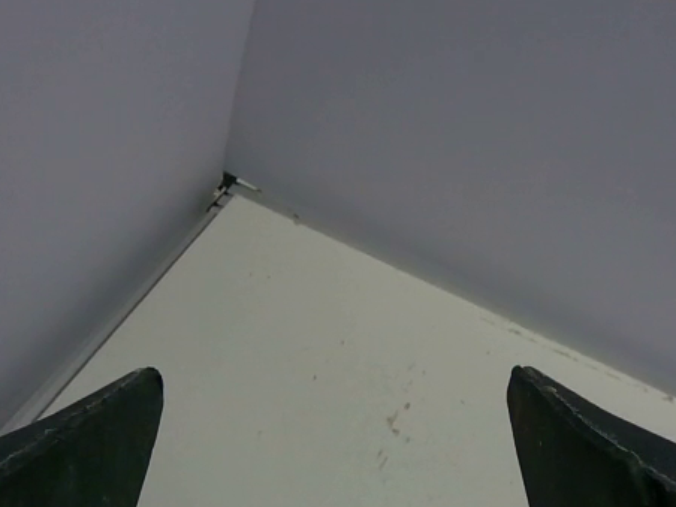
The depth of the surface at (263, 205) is 0.82 meters.
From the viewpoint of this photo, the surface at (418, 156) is 0.74 meters away.
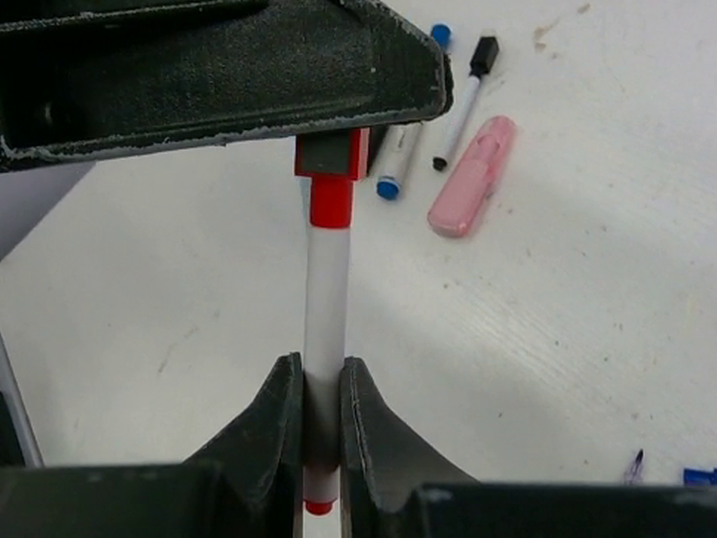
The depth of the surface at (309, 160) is 0.11 meters.
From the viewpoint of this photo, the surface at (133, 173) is 0.53 meters away.
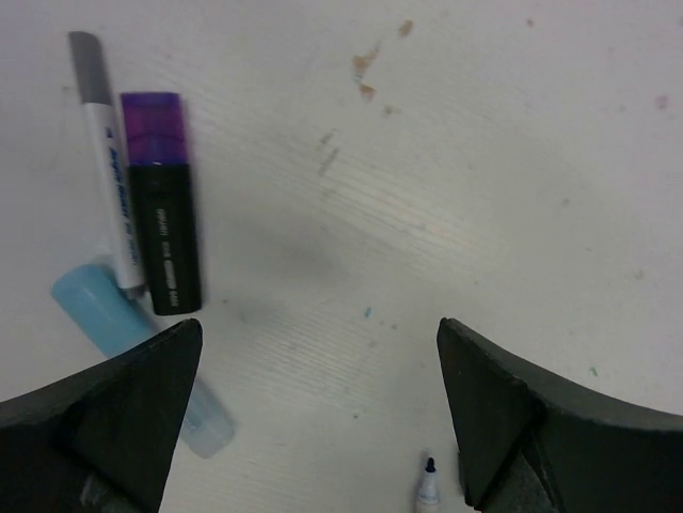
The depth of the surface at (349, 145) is 0.22 meters.
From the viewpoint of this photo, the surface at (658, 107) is 0.25 meters away.
